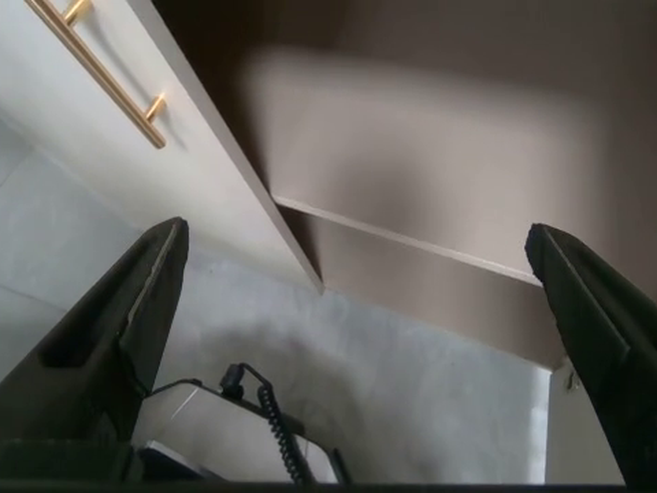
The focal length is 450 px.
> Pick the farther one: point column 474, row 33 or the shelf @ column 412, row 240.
point column 474, row 33
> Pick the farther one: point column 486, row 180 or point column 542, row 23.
point column 542, row 23
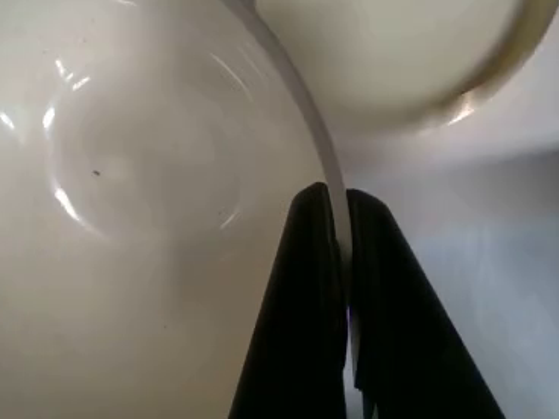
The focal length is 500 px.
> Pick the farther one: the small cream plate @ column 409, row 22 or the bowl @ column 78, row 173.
small cream plate
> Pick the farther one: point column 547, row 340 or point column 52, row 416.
point column 547, row 340
